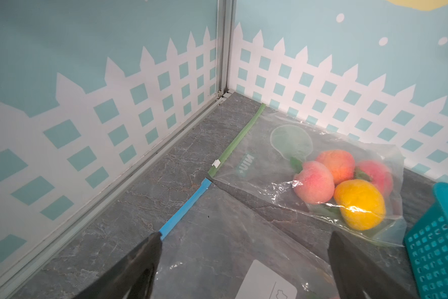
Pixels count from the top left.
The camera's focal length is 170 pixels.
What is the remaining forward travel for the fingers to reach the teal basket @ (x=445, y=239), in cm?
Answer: About 7.9 centimetres.
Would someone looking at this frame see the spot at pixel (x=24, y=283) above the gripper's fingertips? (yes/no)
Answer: No.
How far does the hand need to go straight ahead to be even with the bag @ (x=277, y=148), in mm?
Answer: About 281 millimetres.
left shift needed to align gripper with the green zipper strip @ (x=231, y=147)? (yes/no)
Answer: Yes.
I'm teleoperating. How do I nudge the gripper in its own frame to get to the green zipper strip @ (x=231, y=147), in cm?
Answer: Left 2.8 centimetres, down 7.5 centimetres and forward 26.1 centimetres.
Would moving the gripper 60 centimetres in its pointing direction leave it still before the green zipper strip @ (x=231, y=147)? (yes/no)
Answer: No.
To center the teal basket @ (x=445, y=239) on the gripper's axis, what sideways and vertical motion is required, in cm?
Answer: Right 25.3 centimetres and down 10.7 centimetres.
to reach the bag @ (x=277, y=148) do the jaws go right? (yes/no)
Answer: Yes.
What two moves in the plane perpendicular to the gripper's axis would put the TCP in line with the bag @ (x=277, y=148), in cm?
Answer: Right 7.3 centimetres and down 8.8 centimetres.
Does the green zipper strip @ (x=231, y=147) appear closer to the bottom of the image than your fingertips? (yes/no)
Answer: No.
